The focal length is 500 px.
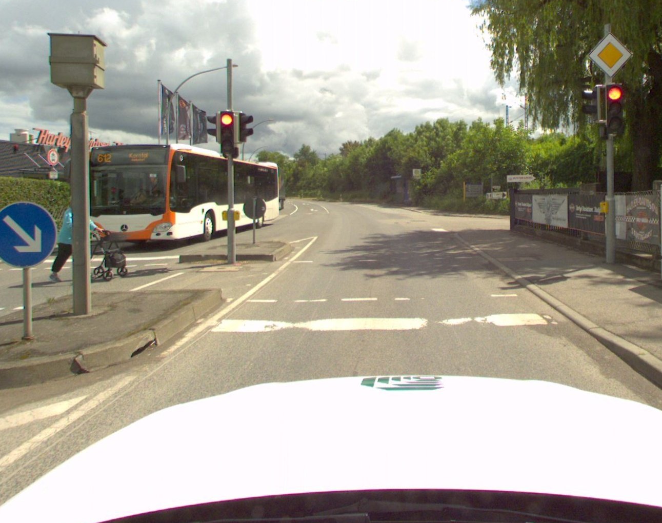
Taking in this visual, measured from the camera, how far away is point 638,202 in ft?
25.9

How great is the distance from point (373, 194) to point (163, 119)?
40.3 meters

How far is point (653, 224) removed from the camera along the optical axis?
7.48 m

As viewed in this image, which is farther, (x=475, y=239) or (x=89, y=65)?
(x=475, y=239)

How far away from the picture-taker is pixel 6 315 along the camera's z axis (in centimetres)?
713

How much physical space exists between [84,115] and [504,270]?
22.0 ft

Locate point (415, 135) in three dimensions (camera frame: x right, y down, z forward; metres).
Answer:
(9.72, -14.01, 53.73)

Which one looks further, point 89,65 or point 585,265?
point 585,265

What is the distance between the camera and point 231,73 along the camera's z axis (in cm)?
1032

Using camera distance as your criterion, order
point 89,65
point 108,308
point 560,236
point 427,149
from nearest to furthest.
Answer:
point 89,65 → point 108,308 → point 560,236 → point 427,149

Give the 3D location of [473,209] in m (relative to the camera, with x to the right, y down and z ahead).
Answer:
(9.96, -3.49, 33.12)

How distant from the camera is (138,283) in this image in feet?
29.7

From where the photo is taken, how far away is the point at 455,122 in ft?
159

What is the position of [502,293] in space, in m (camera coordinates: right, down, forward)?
(2.53, 0.45, 7.11)

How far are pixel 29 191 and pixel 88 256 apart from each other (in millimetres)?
13202

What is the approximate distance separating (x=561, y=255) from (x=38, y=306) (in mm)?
9009

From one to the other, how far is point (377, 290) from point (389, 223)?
1551 cm

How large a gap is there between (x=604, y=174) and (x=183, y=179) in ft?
53.3

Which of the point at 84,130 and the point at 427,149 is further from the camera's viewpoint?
the point at 427,149

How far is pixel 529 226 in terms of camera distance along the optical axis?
49.4 ft

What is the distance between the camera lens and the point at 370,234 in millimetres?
17349

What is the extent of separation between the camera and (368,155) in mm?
62658

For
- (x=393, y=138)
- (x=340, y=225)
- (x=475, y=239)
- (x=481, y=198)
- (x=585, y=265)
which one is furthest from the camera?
(x=393, y=138)
